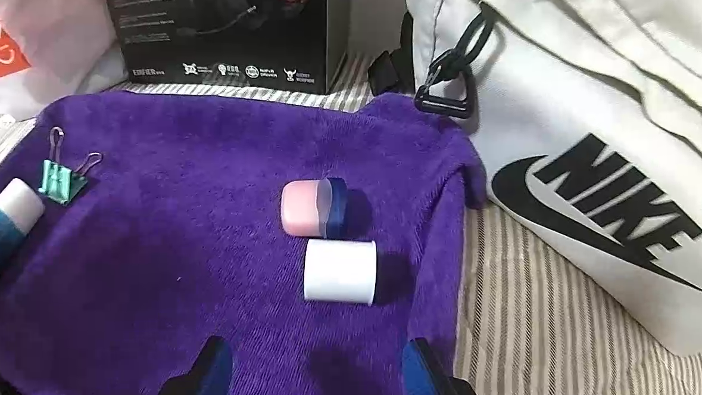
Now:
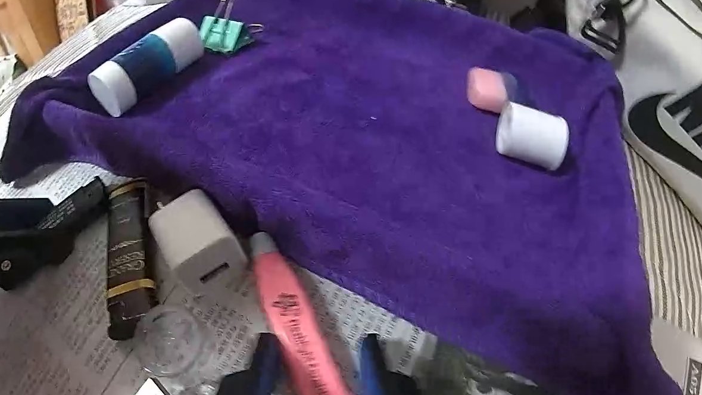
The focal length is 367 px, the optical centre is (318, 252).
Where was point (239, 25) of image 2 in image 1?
[69, 172]
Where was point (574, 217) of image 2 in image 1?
[396, 358]
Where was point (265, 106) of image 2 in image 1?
[91, 276]
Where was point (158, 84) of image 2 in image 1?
[12, 253]
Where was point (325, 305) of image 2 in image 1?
out of view
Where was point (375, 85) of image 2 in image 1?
[188, 229]
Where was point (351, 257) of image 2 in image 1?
out of view
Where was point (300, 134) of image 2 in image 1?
[117, 311]
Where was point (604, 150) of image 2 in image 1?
[435, 270]
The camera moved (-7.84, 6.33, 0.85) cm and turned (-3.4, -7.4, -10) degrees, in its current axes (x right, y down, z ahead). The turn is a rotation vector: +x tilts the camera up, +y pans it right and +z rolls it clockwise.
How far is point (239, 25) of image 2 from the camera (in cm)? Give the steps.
In image 1: (69, 172)
Lens distortion: too large to triangulate
Depth: about 21.6 cm
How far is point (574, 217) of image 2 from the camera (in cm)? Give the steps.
In image 1: (396, 358)
Lens distortion: too large to triangulate
Depth: about 14.8 cm
